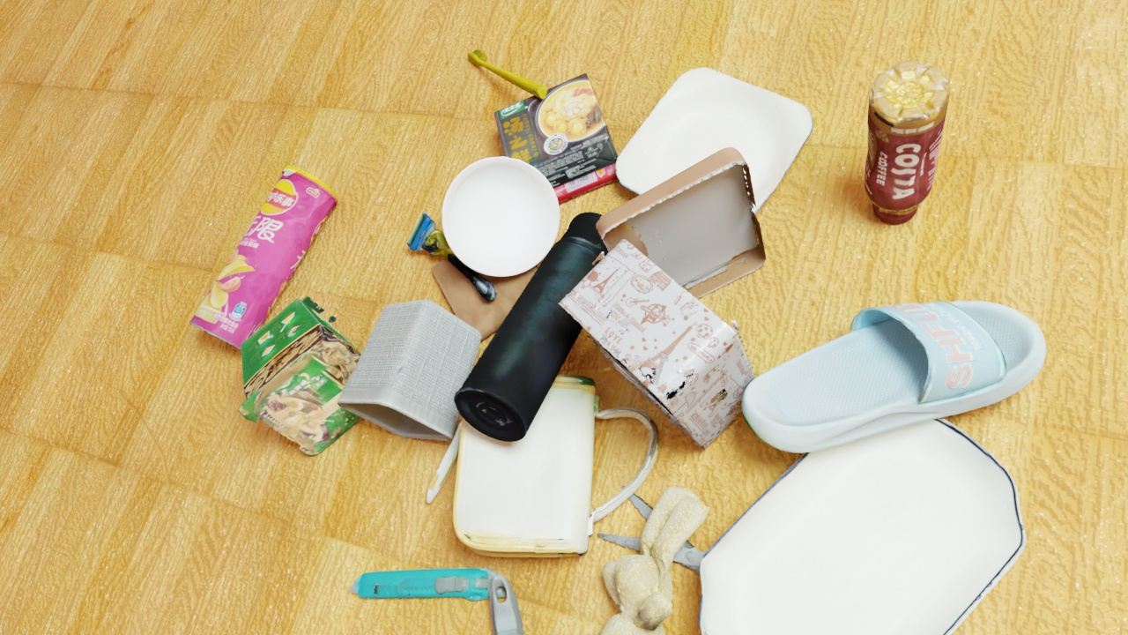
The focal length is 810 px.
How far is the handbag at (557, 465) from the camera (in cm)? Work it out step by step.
Edges: (455, 466), (652, 466)
Real span across the view ~ 17.9 cm
Span in the image = 652 - 455 = 197 px
Depth = focal length * real span / span in the image = 810 * 17.9 / 197 = 73.6 cm
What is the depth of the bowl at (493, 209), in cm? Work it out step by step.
Edges: (500, 156), (500, 278)
Real span across the view ~ 12.4 cm
Span in the image = 278 - 156 = 122 px
Depth = focal length * real span / span in the image = 810 * 12.4 / 122 = 82.3 cm
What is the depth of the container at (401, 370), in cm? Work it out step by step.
Edges: (447, 311), (389, 431)
Real span across the view ~ 13.0 cm
Span in the image = sqrt((447 - 389)**2 + (431 - 311)**2) = 133 px
Depth = focal length * real span / span in the image = 810 * 13.0 / 133 = 79.2 cm
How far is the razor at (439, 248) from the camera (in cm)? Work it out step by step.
Edges: (417, 221), (491, 302)
Real span across the view ~ 11.6 cm
Span in the image = sqrt((491 - 417)**2 + (302 - 221)**2) = 110 px
Depth = focal length * real span / span in the image = 810 * 11.6 / 110 = 85.4 cm
